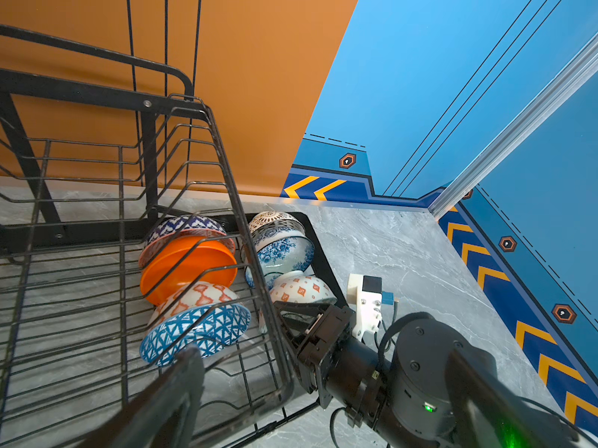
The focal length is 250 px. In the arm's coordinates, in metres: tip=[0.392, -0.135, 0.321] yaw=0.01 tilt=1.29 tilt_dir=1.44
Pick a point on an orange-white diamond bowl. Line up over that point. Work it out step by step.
Orange-white diamond bowl: pixel (197, 297)
Going straight down, the gripper lands at: (271, 405)
Offset right in the picture ≈ -0.061 m
Offset up in the picture ≈ 0.109 m
Picture right, in the arm's axes = (cos(yaw), sin(yaw)) = (cos(0.01), sin(0.01)) = (1.000, 0.010)
Picture up, in the arm's axes = (-sin(yaw), cos(yaw)) = (-0.010, 1.000)
Move = offset right × picture right + offset up × picture up = -0.061 × (1.000, 0.010) + 0.109 × (-0.010, 1.000) = (-0.062, 0.108) m
Goal = tip + move = (0.392, -0.135) + (-0.062, 0.108) = (0.330, -0.027) m
Length of the move = √((-0.062)² + 0.108²) = 0.125 m
Already lined up (within 0.02 m)? 0.125 ≥ 0.02, so no
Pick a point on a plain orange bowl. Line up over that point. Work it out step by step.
Plain orange bowl: pixel (187, 267)
Going straight down, the gripper lands at: (271, 405)
Offset right in the picture ≈ -0.085 m
Offset up in the picture ≈ 0.148 m
Picture right, in the arm's axes = (cos(yaw), sin(yaw)) = (cos(0.01), sin(0.01)) = (1.000, 0.010)
Picture up, in the arm's axes = (-sin(yaw), cos(yaw)) = (-0.010, 1.000)
Move = offset right × picture right + offset up × picture up = -0.085 × (1.000, 0.010) + 0.148 × (-0.010, 1.000) = (-0.086, 0.147) m
Goal = tip + move = (0.392, -0.135) + (-0.086, 0.147) = (0.306, 0.012) m
Length of the move = √((-0.086)² + 0.147²) = 0.170 m
Already lined up (within 0.02 m)? 0.170 ≥ 0.02, so no
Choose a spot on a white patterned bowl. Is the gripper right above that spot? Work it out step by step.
White patterned bowl: pixel (302, 288)
Going straight down, the gripper lands at: (271, 405)
Offset right in the picture ≈ 0.061 m
Offset up in the picture ≈ 0.152 m
Picture right, in the arm's axes = (cos(yaw), sin(yaw)) = (cos(0.01), sin(0.01)) = (1.000, 0.010)
Picture up, in the arm's axes = (-sin(yaw), cos(yaw)) = (-0.010, 1.000)
Move = offset right × picture right + offset up × picture up = 0.061 × (1.000, 0.010) + 0.152 × (-0.010, 1.000) = (0.059, 0.153) m
Goal = tip + move = (0.392, -0.135) + (0.059, 0.153) = (0.451, 0.018) m
Length of the move = √(0.059² + 0.153²) = 0.164 m
Lined up (within 0.02 m)? 0.164 ≥ 0.02, so no
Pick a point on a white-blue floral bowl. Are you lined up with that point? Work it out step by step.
White-blue floral bowl: pixel (283, 248)
Going straight down, the gripper lands at: (271, 405)
Offset right in the picture ≈ 0.041 m
Offset up in the picture ≈ 0.257 m
Picture right, in the arm's axes = (cos(yaw), sin(yaw)) = (cos(0.01), sin(0.01)) = (1.000, 0.010)
Picture up, in the arm's axes = (-sin(yaw), cos(yaw)) = (-0.010, 1.000)
Move = offset right × picture right + offset up × picture up = 0.041 × (1.000, 0.010) + 0.257 × (-0.010, 1.000) = (0.038, 0.257) m
Goal = tip + move = (0.392, -0.135) + (0.038, 0.257) = (0.430, 0.122) m
Length of the move = √(0.038² + 0.257²) = 0.260 m
Lined up (within 0.02 m)? 0.260 ≥ 0.02, so no
